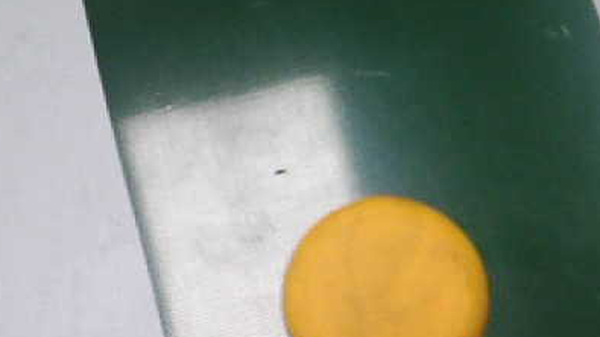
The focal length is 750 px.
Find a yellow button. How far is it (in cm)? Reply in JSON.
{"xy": [388, 293], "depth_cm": 12.6}
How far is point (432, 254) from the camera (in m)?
0.13
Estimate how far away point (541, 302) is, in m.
0.21
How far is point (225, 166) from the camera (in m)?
0.22
